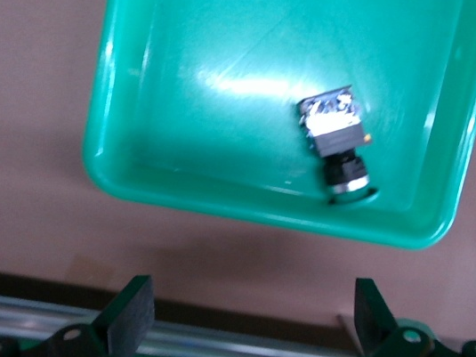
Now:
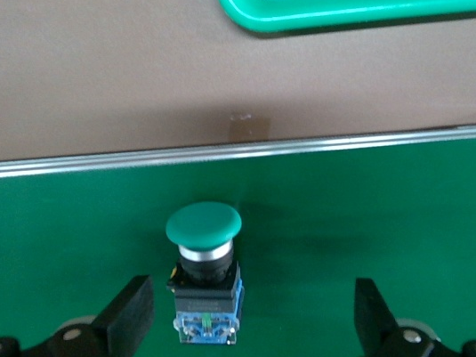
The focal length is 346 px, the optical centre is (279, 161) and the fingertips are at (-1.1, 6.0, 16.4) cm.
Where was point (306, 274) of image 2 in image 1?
out of view
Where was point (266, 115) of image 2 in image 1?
[111, 264]
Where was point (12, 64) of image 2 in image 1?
out of view
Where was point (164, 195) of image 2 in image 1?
out of view
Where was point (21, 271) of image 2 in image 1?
out of view
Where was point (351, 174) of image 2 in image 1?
out of view
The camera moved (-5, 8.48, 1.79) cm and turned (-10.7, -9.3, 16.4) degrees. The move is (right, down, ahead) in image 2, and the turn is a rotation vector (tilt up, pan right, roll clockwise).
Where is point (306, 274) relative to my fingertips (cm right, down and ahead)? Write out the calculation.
Same point in image 1: out of view, so can't triangulate
Estimated depth ≈ 21.0 cm
Right of the camera = (x - centre x) · depth / focal length = (306 - 279) · 21.0 / 346 = 1.6 cm
Down from the camera = (y - centre y) · depth / focal length = (274 - 161) · 21.0 / 346 = 6.9 cm
From the fingertips = (right, down, depth) - fingertips = (1.6, 6.9, 21.0) - (-1.1, 6.0, 16.4) = (2.7, 0.9, 4.6) cm
Would closing now pinch that exact spot? no
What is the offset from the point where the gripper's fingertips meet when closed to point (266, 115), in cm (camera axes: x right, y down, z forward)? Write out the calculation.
Same point in image 1: (111, 264)
Lens distortion: small
Without the rotation = (111, 264) rotated by (10.7, 9.3, -16.4) degrees = (204, 225)
Disparity in y = 225 - 115 = 110 px
Pixels from centre = 225 - 161 = 64 px
Depth = (focal length · move down - pixels from centre · move ahead) / disparity = (346 · 8.48 - 64 · 1.79) / 110 = (2934.08 - 114.56) / 110 = 2819.52 / 110 = 25.6 cm
Right of the camera = (x - centre x) · depth / focal length = (266 - 279) · 25.6 / 346 = -1.0 cm
Down from the camera = (y - centre y) · depth / focal length = (115 - 161) · 25.6 / 346 = -3.4 cm
From the fingertips = (right, down, depth) - fingertips = (-1.0, -3.4, 25.6) - (-1.1, 6.0, 16.4) = (0.1, -9.4, 9.2) cm
Would closing now pinch that exact spot? no
